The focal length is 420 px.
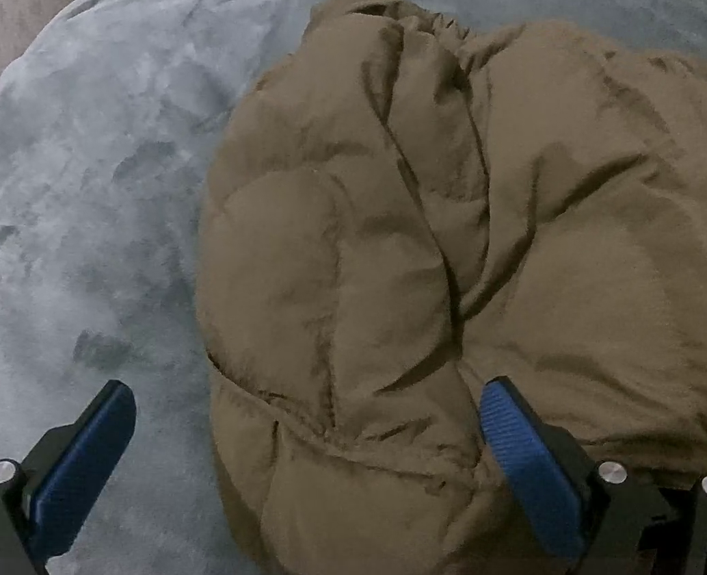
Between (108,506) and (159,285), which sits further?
(159,285)

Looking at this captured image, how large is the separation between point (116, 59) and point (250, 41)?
151mm

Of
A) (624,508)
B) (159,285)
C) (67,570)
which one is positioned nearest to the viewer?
(624,508)

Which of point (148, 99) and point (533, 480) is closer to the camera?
point (533, 480)

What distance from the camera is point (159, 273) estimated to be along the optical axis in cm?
22.4

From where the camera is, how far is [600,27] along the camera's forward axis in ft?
1.33

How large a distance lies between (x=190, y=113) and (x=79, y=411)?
237 millimetres

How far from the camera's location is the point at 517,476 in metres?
0.09

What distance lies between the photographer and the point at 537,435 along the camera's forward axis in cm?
8.8

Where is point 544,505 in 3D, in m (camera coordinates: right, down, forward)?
(0.042, 0.047, 0.076)

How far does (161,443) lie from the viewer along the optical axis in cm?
17.6

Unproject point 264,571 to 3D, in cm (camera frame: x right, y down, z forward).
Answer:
(-3.4, 12.2, 14.8)

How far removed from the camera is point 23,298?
8.43 inches

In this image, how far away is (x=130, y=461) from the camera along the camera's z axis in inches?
6.71

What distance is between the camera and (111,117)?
301 mm

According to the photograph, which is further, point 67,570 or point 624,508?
point 67,570

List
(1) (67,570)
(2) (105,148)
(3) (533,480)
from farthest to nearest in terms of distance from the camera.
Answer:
(2) (105,148) > (1) (67,570) > (3) (533,480)

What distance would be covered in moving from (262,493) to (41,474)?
11.3 centimetres

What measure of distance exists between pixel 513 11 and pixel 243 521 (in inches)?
21.65

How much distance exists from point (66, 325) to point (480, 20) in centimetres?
47.9

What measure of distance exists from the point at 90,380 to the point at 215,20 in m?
0.39

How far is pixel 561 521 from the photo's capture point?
6.8cm

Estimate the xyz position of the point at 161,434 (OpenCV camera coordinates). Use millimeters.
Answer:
(-90, 71, 179)
